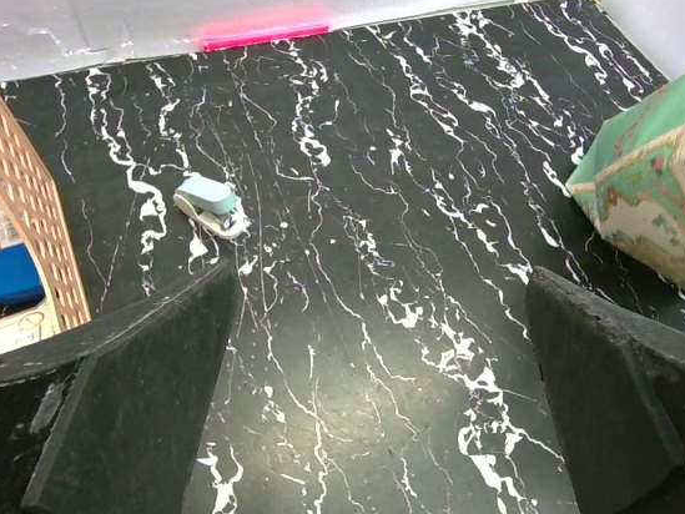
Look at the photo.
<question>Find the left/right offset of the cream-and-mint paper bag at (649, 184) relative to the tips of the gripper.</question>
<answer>right 0.202 m</answer>
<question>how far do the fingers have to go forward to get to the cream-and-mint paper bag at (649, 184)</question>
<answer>~0.177 m</answer>
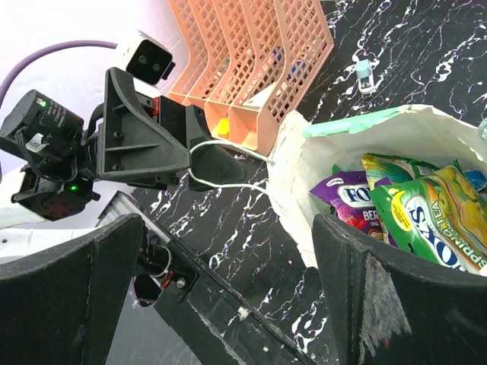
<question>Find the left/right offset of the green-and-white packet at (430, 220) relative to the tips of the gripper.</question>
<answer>right 0.182 m</answer>
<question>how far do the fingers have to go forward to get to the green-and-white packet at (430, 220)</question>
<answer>~0.064 m</answer>
